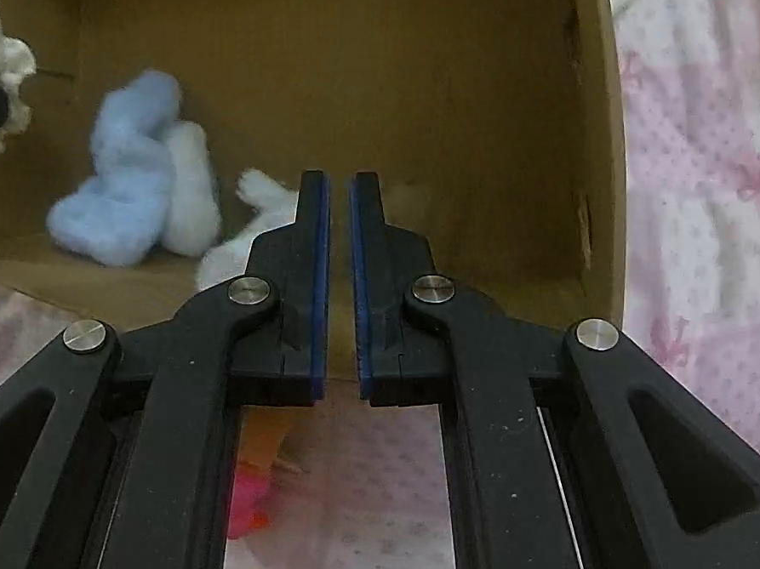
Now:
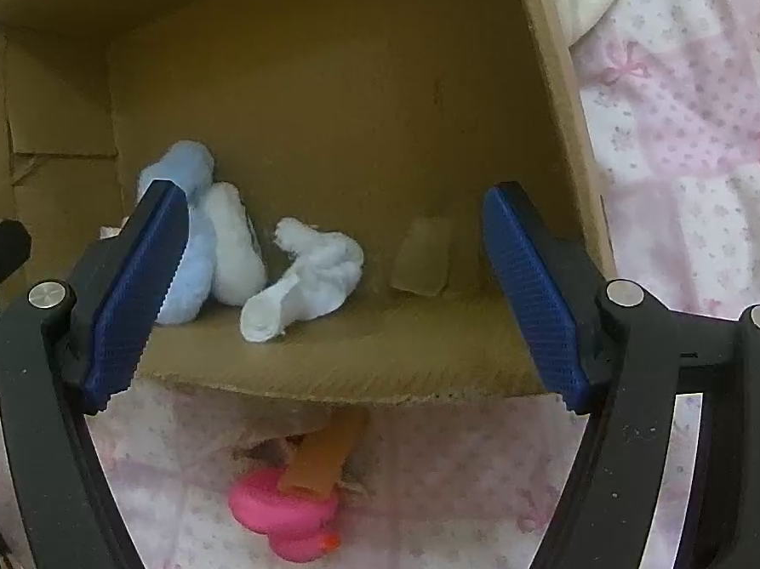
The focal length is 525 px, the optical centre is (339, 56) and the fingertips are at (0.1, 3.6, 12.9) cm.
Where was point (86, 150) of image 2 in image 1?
[44, 65]
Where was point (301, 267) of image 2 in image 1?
[264, 223]
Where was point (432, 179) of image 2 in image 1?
[415, 151]
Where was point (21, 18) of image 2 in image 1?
out of view
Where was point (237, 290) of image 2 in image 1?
[187, 237]
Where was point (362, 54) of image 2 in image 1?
[361, 14]
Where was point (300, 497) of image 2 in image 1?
[242, 472]
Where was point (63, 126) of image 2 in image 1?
[25, 34]
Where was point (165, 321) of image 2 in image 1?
[105, 258]
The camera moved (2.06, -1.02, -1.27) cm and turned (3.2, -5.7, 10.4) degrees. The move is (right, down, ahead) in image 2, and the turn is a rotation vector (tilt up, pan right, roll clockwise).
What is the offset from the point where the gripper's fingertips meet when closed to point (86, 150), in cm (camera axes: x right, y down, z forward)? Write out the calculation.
Match in image 1: (44, 65)
Lens distortion: too large to triangulate
Depth by eye ≈ 30.4 cm
Right of the camera ≈ -16.1 cm
Down from the camera ≈ 6.0 cm
From the fingertips = (right, down, depth) - fingertips = (-16.1, 6.0, 30.4) - (0.1, 3.6, 12.9) = (-16.2, 2.4, 17.5) cm
Between the fingers? no
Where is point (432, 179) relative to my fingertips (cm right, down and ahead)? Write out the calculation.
Match in image 1: (415, 151)
Lens distortion: small
Without the rotation = (415, 151) rotated by (-3.2, 5.7, -10.4) degrees = (489, 163)
Parallax in x = 489 - 432 = 57 px
Pixels from centre = 489 - 339 = 150 px
Depth = (focal length × move right - pixels from centre × move ahead) / parallax = (525 × 2.06 - 150 × (-1.27)) / 57 = (1081.5 - (-190.5)) / 57 = 1272 / 57 = 22.3 cm
Right of the camera ≈ 4.1 cm
Down from the camera ≈ 5.4 cm
From the fingertips = (right, down, depth) - fingertips = (4.1, 5.4, 22.3) - (0.1, 3.6, 12.9) = (4.0, 1.8, 9.4) cm
Between the fingers? no
